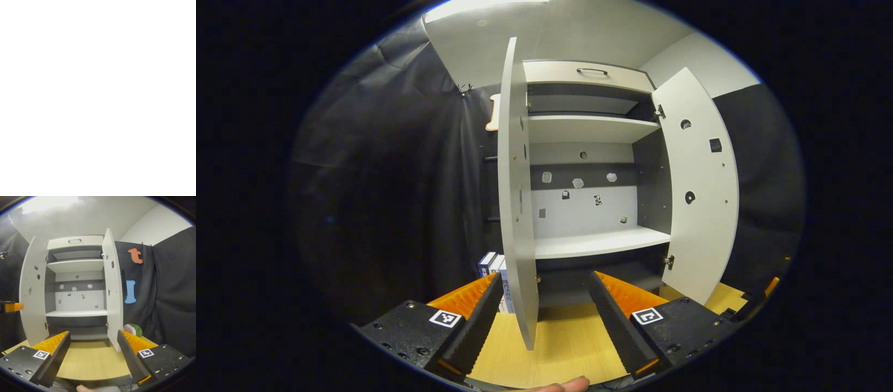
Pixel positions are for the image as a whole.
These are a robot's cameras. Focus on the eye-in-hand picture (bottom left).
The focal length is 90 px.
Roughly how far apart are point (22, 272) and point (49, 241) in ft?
1.448

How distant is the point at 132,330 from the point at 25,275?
0.949 meters

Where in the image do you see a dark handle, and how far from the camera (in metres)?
(74, 240), 0.570 metres

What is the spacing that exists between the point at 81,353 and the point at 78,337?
0.155 metres

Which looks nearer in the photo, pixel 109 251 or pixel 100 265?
pixel 109 251

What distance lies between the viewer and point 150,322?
915 millimetres

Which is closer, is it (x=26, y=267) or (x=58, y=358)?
(x=58, y=358)

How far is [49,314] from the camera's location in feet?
1.792

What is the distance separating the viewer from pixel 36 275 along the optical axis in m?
0.442

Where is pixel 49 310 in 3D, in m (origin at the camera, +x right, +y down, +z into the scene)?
(-0.390, 0.148, 0.630)

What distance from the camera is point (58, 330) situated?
695 millimetres

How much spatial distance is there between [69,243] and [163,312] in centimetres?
118.6

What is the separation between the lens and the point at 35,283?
439mm

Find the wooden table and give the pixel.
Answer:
(86, 363)

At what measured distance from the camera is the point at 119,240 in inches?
74.00

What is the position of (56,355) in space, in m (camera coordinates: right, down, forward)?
(-0.046, 0.081, 0.070)

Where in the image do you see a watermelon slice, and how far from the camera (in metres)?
(134, 329), 0.720 metres

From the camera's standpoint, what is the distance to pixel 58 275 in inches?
30.73

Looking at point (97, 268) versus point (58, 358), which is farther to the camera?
point (97, 268)

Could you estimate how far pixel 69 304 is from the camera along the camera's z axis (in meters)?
0.793
